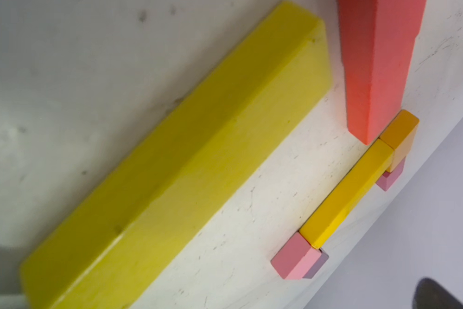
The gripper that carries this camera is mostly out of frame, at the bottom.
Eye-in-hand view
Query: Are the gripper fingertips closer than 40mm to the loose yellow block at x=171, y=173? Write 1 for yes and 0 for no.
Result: 0
